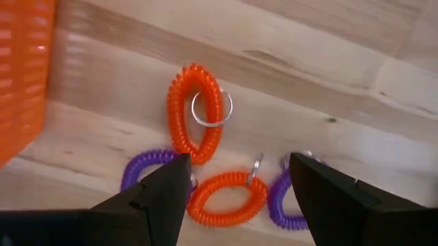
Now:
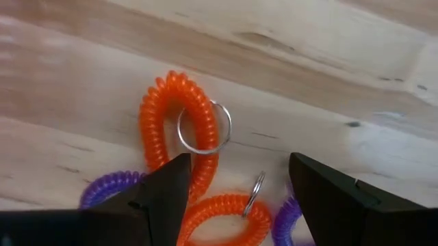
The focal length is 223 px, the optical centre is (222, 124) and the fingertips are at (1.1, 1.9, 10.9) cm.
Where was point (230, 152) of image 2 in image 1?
[236, 138]
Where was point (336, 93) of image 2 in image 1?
[318, 96]
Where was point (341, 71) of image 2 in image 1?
[322, 80]
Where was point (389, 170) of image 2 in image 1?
[361, 157]
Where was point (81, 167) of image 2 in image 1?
[125, 147]
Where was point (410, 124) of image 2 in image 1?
[375, 121]
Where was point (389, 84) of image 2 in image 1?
[358, 91]
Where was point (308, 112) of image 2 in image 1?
[297, 110]
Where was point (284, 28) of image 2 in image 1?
[280, 48]
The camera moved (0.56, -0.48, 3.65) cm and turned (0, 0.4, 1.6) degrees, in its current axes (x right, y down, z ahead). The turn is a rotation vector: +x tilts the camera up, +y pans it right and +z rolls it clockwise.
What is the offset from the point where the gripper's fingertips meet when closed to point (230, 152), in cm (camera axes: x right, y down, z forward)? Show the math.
In image 1: (236, 138)
Lens distortion: small
Corrected for the turn = (236, 138) rotated by (0, -0.4, -1.6) degrees = (235, 138)
Disparity in y = 138 - 152 = -14 px
Pixels from centre = 138 - 124 = 14 px
Depth = (focal length × move down - pixels from centre × move ahead) / disparity = (223 × (-0.48) - 14 × 3.65) / (-14) = (-107.04 - 51.1) / (-14) = -158.14 / (-14) = 11.3 cm
Right of the camera = (x - centre x) × depth / focal length = (230 - 222) × 11.3 / 223 = 0.4 cm
Down from the camera = (y - centre y) × depth / focal length = (152 - 124) × 11.3 / 223 = 1.4 cm
Offset = (right, down, depth) - fingertips = (0.4, 1.4, 11.3) - (1.1, 1.9, 10.9) = (-0.7, -0.5, 0.4) cm
Between the fingers? maybe
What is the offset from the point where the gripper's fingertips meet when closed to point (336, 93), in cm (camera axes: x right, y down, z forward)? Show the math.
In image 1: (318, 96)
Lens distortion: small
Corrected for the turn = (318, 96) rotated by (0, -0.4, -1.6) degrees = (315, 93)
Disparity in x = 315 - 336 = -21 px
Pixels from centre = 315 - 222 = 93 px
Depth = (focal length × move right - pixels from centre × move ahead) / disparity = (223 × 0.56 - 93 × 3.65) / (-21) = (124.88 - 339.45) / (-21) = -214.57 / (-21) = 10.2 cm
Right of the camera = (x - centre x) × depth / focal length = (336 - 222) × 10.2 / 223 = 5.2 cm
Down from the camera = (y - centre y) × depth / focal length = (93 - 124) × 10.2 / 223 = -1.4 cm
Offset = (right, down, depth) - fingertips = (5.2, -1.4, 10.2) - (1.1, 1.9, 10.9) = (4.1, -3.3, -0.7) cm
Between the fingers? no
